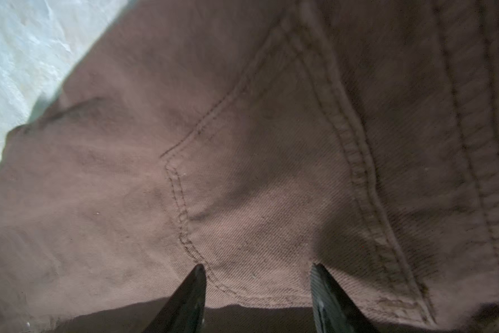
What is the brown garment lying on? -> The brown garment is lying on a pale, whitish surface.
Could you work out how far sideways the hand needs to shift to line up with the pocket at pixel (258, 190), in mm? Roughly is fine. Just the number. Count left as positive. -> -2
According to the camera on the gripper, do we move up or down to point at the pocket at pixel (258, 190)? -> up
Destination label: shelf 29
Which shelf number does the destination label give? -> The destination label gives shelf 29.
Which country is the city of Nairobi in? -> Nairobi is in Kenya.
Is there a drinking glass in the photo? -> No, there is no drinking glass in the photo.
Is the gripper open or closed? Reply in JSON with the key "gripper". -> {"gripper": "open"}
